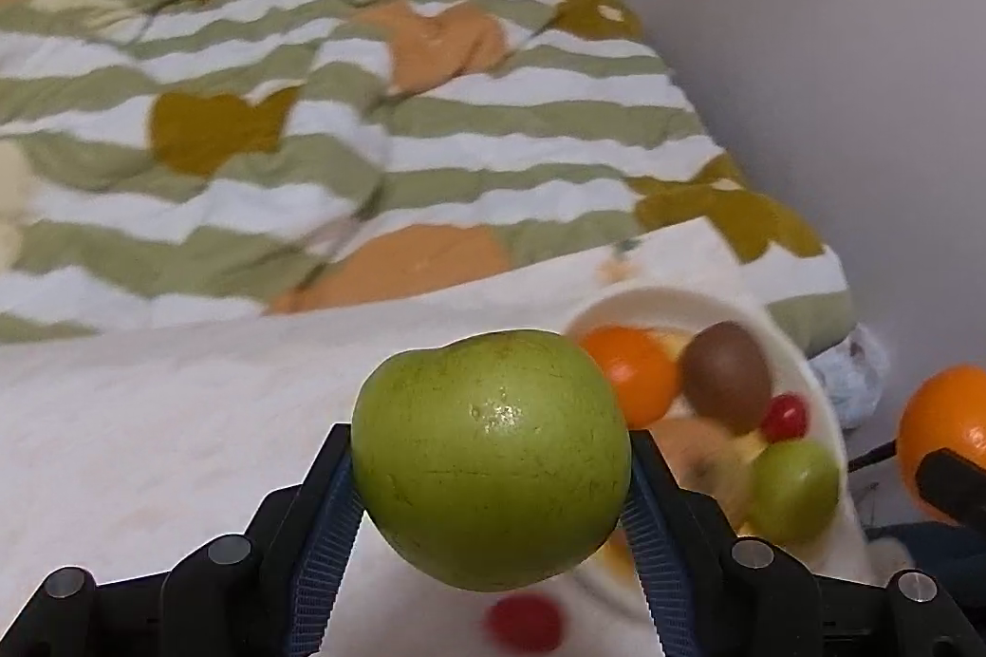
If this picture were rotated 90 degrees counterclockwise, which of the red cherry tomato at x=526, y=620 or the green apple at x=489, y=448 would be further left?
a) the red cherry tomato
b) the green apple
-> b) the green apple
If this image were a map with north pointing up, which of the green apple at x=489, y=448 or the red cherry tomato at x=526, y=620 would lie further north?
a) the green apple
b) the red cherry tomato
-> a) the green apple
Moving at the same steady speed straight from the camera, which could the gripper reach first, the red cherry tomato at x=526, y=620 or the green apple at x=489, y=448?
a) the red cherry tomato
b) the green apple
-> b) the green apple
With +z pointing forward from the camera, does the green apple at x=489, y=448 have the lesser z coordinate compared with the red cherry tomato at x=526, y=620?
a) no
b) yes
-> b) yes
